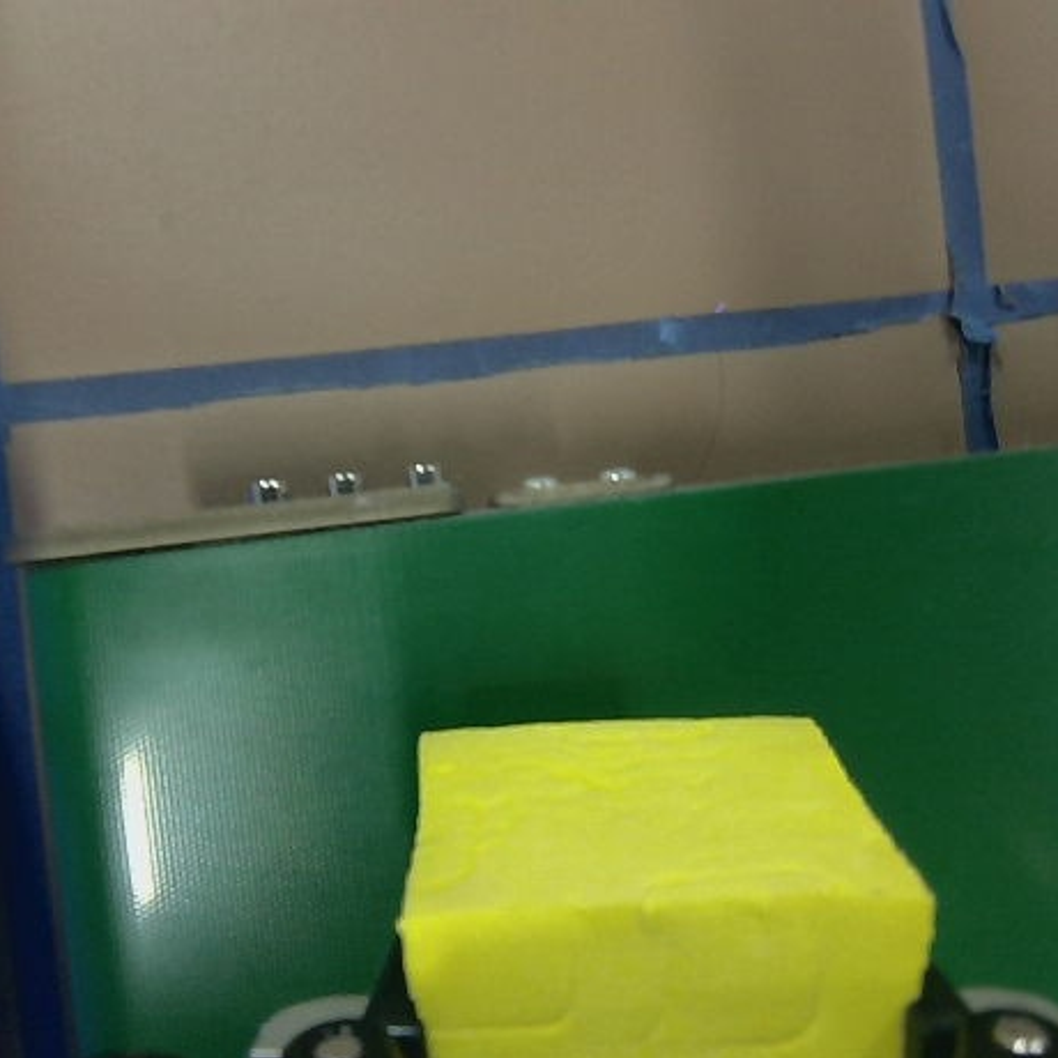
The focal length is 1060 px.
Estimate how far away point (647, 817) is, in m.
0.136
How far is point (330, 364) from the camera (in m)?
0.256
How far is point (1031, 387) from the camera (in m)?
0.266
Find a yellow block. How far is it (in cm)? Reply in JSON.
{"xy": [658, 909], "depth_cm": 11.9}
